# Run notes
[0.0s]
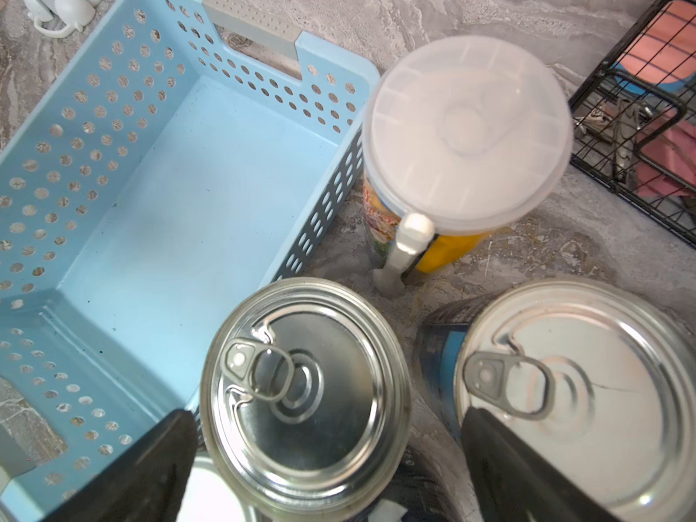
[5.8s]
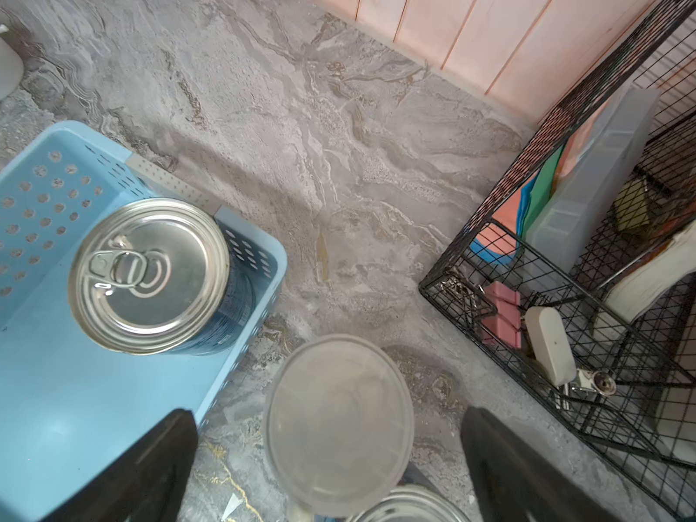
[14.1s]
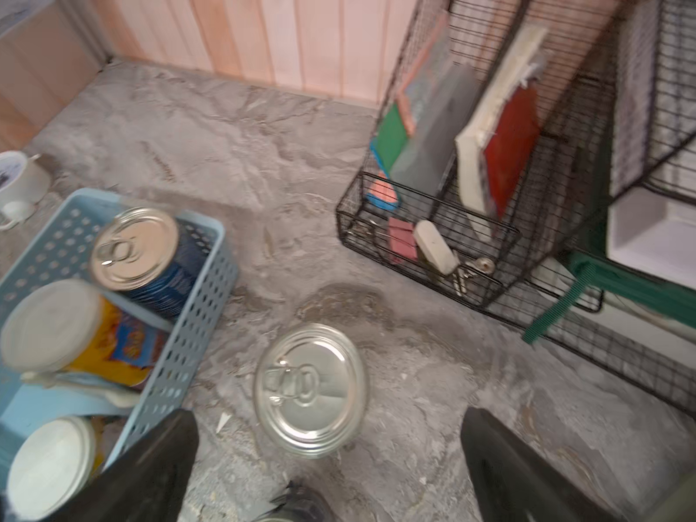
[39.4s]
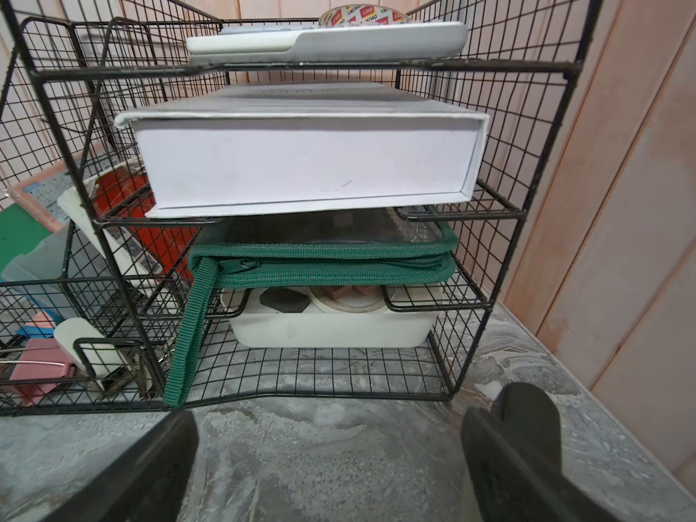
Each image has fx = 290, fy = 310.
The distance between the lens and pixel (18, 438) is 8.0 inches.
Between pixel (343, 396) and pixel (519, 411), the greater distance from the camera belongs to pixel (343, 396).
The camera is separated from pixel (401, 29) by 6.2 inches.
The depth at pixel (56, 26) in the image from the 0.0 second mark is 12.7 inches.
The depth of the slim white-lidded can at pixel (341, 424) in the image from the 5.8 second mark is 5.0 inches.
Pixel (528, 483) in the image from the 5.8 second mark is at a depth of 2.7 inches.
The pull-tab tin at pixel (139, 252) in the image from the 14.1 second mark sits 10.7 inches from the camera.
